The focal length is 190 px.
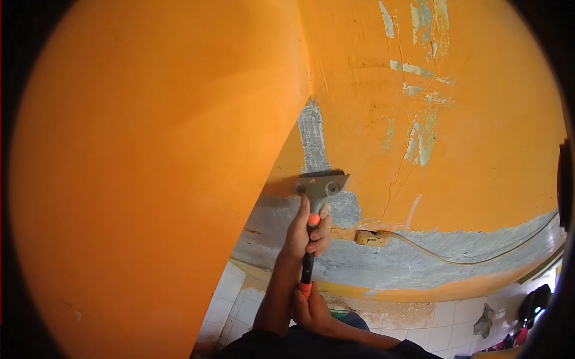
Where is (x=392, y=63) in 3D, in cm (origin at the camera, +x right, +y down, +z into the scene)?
(10.4, -12.5, 13.7)

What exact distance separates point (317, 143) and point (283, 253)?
0.654 feet

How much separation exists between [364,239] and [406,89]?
14.86 inches

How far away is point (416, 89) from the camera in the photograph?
147 mm

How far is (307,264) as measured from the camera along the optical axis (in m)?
0.311

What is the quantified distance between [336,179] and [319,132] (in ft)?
0.267

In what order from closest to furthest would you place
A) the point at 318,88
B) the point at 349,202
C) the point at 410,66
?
the point at 410,66 → the point at 318,88 → the point at 349,202

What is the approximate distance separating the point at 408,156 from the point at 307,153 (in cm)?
15.4

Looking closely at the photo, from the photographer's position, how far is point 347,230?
0.445 m

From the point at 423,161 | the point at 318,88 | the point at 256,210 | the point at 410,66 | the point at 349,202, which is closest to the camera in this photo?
the point at 410,66

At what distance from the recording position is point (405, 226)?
355 millimetres

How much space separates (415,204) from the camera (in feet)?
0.951

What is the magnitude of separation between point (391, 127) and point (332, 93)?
0.279ft

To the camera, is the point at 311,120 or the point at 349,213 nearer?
the point at 311,120

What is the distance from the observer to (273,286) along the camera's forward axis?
324mm

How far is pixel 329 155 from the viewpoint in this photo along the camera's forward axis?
0.270 metres

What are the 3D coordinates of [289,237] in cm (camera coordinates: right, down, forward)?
(-0.2, 8.6, 29.8)

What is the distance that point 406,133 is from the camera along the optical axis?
195 mm

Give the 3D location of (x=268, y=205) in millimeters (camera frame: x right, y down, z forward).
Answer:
(-56, 52, 465)

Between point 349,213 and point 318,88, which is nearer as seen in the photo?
point 318,88

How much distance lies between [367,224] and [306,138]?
25.7 cm

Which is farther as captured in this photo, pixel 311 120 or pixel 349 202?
pixel 349 202

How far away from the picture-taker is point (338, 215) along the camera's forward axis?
15.73 inches
